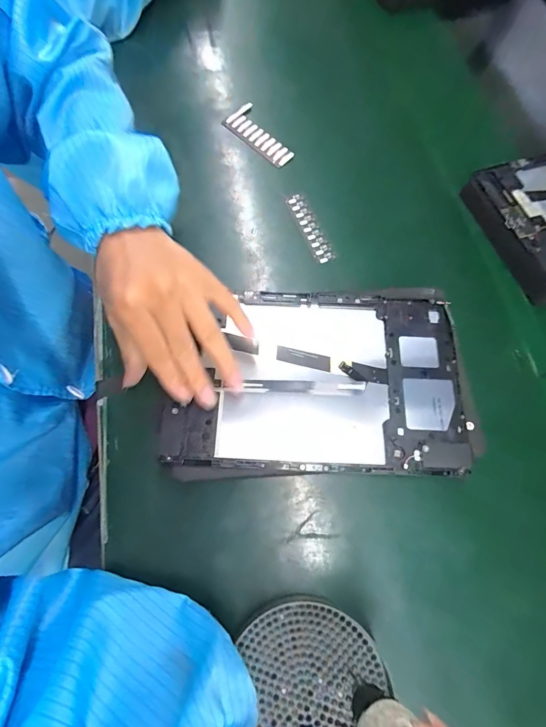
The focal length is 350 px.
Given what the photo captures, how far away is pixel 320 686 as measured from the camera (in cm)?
24.4

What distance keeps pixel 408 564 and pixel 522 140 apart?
633mm

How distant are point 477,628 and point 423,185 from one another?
71.5 centimetres

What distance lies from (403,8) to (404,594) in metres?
0.75

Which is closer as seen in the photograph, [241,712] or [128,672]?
[241,712]

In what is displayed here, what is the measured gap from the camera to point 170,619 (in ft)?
0.76

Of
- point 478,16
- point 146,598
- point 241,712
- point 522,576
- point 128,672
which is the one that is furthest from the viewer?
point 478,16

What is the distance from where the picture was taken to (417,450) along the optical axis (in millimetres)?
274

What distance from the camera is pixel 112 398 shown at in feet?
1.09

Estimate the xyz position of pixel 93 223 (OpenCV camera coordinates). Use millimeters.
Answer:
(-129, -101, 252)

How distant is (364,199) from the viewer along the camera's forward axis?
79.9 cm

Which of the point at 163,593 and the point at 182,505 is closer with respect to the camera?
the point at 163,593

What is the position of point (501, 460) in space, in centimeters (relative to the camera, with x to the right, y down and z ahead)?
(19.3, 8.1, 30.2)

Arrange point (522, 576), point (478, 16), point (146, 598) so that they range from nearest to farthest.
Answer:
point (146, 598) < point (522, 576) < point (478, 16)

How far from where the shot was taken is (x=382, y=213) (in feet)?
2.55

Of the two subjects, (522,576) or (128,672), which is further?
(522,576)

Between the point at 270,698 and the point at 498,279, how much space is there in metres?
0.41

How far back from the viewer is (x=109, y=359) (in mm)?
328

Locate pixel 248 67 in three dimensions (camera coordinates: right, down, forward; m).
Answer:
(-0.057, -0.668, 0.779)

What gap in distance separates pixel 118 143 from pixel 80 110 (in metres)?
0.08

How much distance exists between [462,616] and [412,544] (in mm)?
52

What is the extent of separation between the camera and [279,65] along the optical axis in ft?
2.43

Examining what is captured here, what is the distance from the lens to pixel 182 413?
284 millimetres
